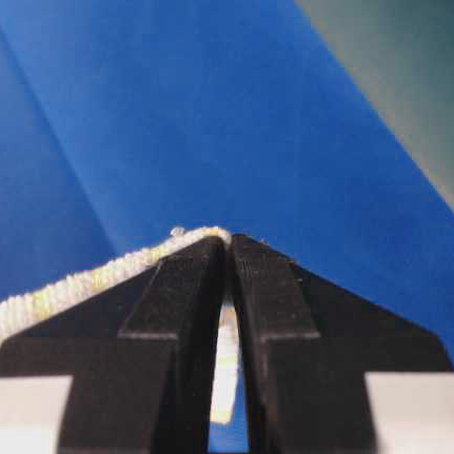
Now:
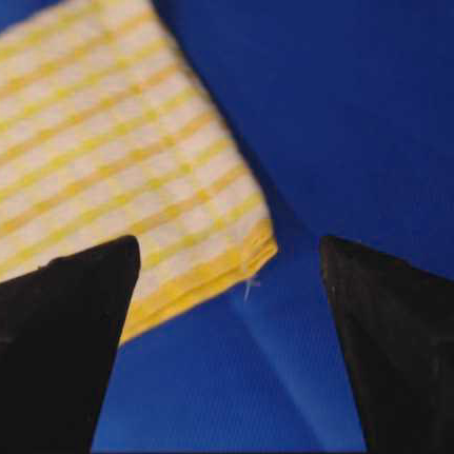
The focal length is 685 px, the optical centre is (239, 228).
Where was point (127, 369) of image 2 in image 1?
hidden
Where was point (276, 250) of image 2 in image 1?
hidden
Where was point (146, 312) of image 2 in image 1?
hidden
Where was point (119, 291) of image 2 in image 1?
on the gripper
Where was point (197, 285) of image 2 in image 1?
hidden
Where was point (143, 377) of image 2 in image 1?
hidden
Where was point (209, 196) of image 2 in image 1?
hidden
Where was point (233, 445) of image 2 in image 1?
out of view
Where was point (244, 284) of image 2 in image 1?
hidden
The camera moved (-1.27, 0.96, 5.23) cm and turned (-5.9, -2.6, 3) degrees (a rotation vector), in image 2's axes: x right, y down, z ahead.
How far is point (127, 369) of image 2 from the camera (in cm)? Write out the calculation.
Same point in image 1: hidden, so can't triangulate
Estimated depth ≈ 23.9 cm
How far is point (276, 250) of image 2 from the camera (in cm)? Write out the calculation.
Same point in image 1: hidden, so can't triangulate
Estimated depth ≈ 24.4 cm
